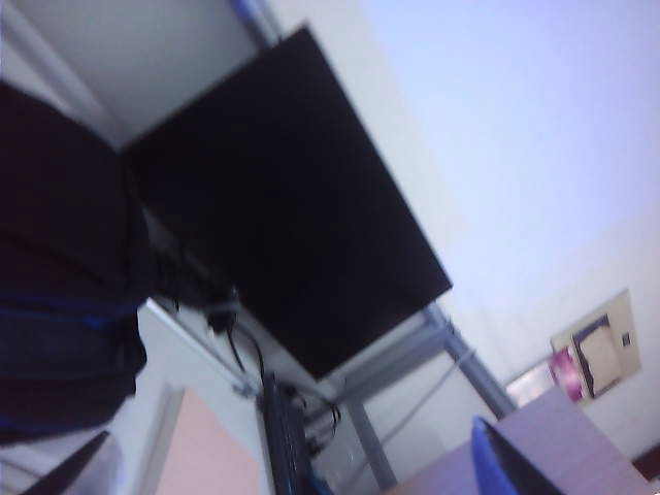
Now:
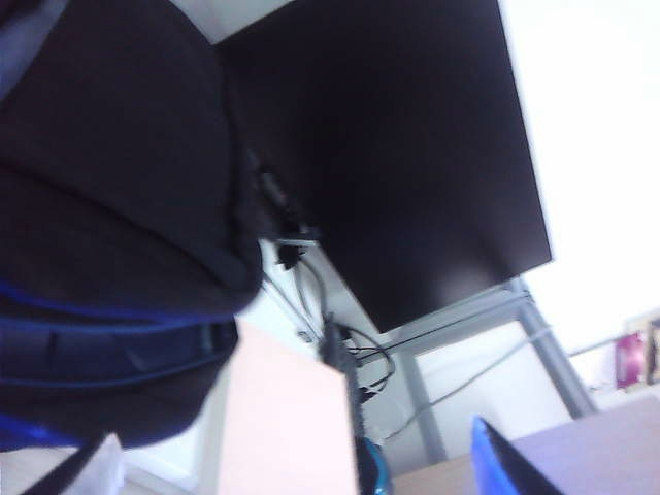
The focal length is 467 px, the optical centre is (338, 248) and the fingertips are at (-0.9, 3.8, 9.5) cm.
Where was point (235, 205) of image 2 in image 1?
[128, 247]
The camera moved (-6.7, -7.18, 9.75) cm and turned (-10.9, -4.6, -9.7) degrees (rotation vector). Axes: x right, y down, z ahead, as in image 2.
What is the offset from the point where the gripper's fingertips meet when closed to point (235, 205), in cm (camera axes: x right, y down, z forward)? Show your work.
Same point in image 1: (128, 247)
Lens distortion: small
Corrected for the turn = (128, 247) rotated by (10.9, 4.6, 9.7) degrees = (177, 127)
Shift in y = 127 − 205 = -78 px
Pixels from centre = 127 − 248 = -121 px
Depth = (focal length × move down − pixels from centre × move ahead) ÷ shift = (467 × (-7.18) − (-121) × 9.75) ÷ (-78) = (-3353.06 − (-1179.75)) ÷ (-78) = -2173.31 ÷ (-78) = 27.9 cm
Right of the camera = (x − centre x) × depth ÷ focal length = (235 − 338) × 27.9 ÷ 467 = -6.2 cm
Down from the camera = (y − centre y) × depth ÷ focal length = (205 − 248) × 27.9 ÷ 467 = -2.6 cm
From the fingertips = (right, down, depth) − fingertips = (-6.2, -2.6, 27.9) − (-0.9, 3.8, 9.5) = (-5.3, -6.4, 18.4) cm
Between the fingers? no
